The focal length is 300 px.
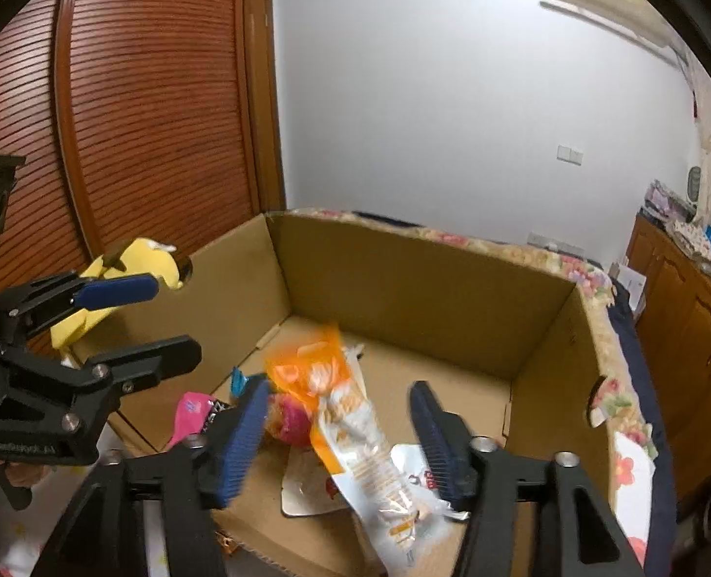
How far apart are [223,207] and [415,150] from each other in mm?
1247

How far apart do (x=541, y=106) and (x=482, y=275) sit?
5.708 feet

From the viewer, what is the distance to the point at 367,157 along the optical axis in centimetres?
184.7

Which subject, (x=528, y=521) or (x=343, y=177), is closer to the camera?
(x=528, y=521)

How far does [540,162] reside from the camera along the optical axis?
56.10 inches

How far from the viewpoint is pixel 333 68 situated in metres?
1.558

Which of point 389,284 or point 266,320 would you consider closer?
point 389,284

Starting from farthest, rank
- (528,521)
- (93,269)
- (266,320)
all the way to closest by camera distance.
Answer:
(93,269) > (266,320) > (528,521)

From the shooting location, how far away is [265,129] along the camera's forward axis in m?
1.762

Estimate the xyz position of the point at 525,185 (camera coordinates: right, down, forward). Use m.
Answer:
(1.034, -0.636, 1.539)

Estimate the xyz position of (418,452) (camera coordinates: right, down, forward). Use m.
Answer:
(0.049, 0.121, 0.196)

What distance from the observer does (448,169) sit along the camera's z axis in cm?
169.4

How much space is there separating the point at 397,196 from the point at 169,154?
4.881 ft

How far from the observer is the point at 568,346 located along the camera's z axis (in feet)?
0.563

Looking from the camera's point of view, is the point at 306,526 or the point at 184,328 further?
the point at 184,328

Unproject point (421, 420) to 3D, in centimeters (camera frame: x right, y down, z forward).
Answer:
(2.5, 4.8, 10.2)

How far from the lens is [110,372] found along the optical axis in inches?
3.12

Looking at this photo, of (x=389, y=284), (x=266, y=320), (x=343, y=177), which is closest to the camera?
(x=389, y=284)

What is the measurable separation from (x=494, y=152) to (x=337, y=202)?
114.0 cm

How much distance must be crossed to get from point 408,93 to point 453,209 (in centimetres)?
79.0

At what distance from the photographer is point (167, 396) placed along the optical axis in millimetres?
202

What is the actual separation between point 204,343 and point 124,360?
0.519 feet

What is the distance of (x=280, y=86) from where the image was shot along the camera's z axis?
174.0cm
